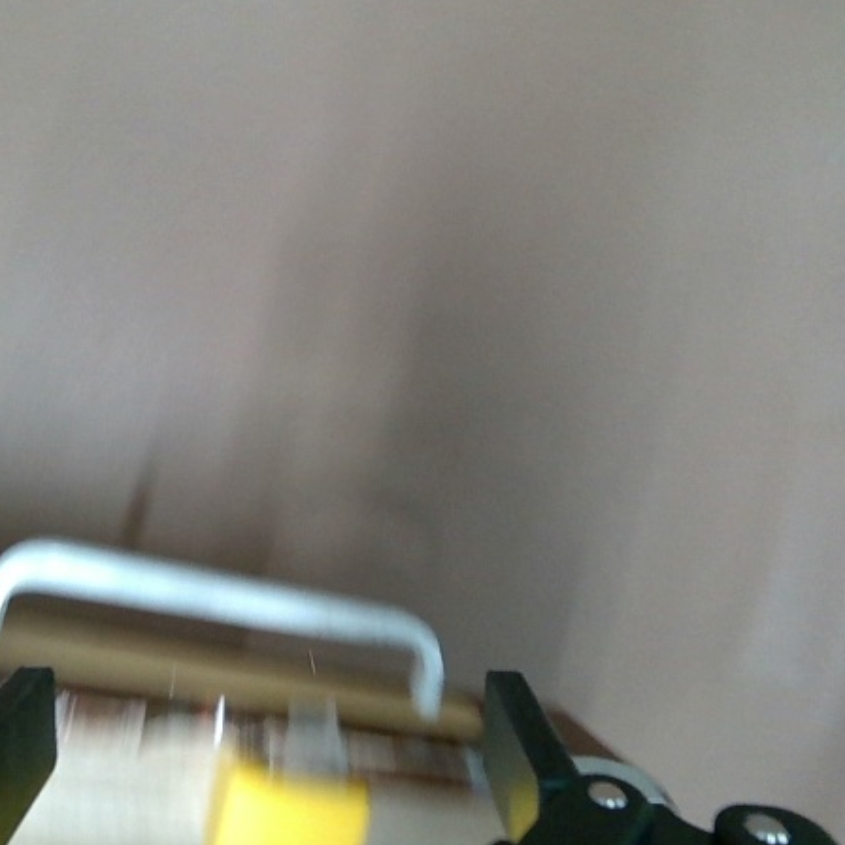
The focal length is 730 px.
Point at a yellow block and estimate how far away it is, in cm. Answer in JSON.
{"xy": [266, 813], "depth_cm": 25.5}
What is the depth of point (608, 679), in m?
0.45
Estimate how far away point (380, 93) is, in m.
0.41
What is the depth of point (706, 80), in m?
0.45
